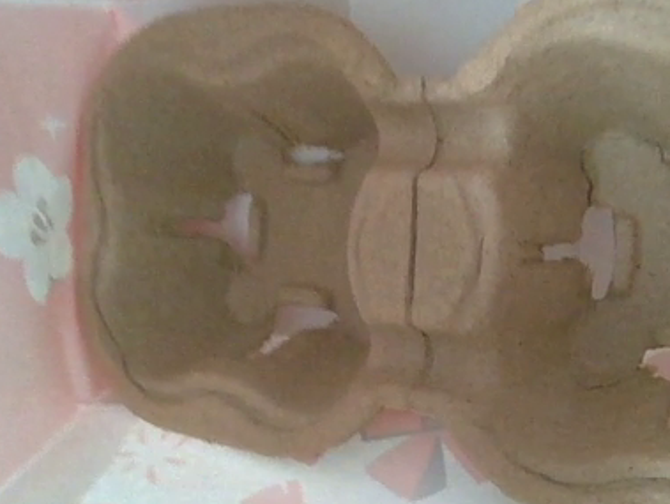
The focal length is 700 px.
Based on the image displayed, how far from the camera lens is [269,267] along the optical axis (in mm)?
234

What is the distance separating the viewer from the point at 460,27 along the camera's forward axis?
0.21 m

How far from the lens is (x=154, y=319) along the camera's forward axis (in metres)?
0.24

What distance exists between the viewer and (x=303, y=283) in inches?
9.08

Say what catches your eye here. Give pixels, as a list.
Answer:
- pulp cup carrier (541, 269)

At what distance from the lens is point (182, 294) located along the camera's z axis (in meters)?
0.24

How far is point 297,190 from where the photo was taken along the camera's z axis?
0.741 ft

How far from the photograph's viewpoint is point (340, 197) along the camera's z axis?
221 millimetres
